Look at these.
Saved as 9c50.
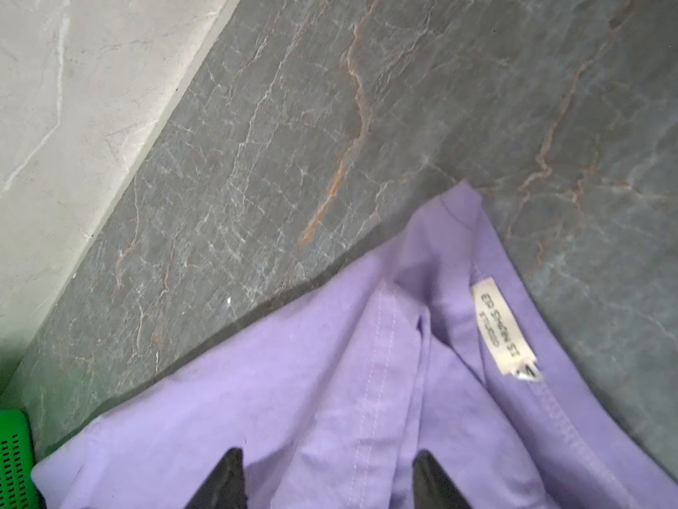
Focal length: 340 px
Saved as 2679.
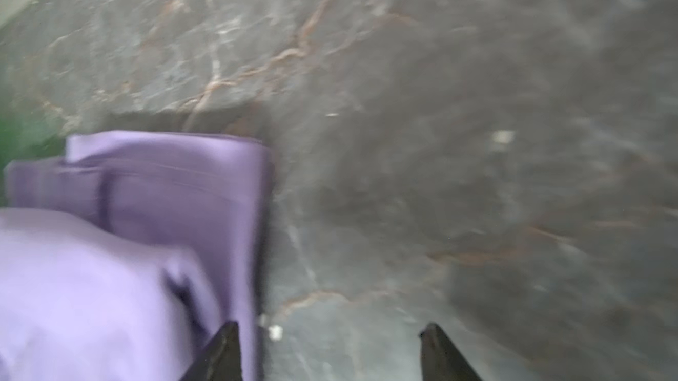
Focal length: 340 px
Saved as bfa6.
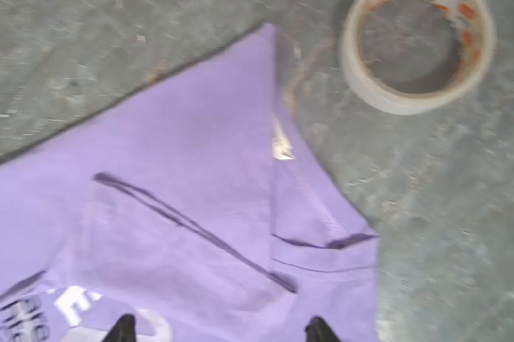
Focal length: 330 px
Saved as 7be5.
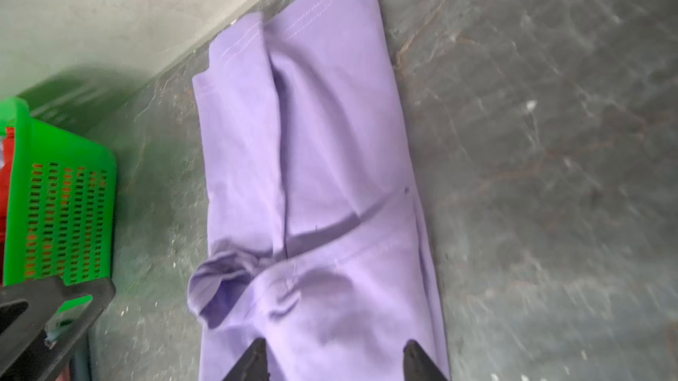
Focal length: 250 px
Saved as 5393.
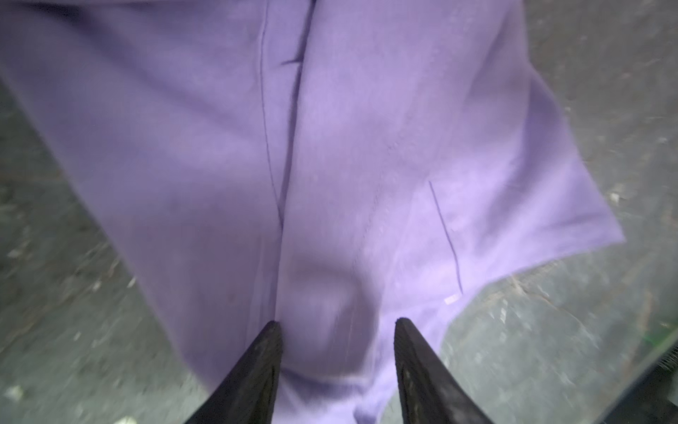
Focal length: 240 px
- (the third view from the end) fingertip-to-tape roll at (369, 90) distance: 18.3 cm
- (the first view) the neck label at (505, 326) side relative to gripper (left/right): Right
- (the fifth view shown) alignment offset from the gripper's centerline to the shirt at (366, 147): Right: 1.4 cm and up: 6.1 cm
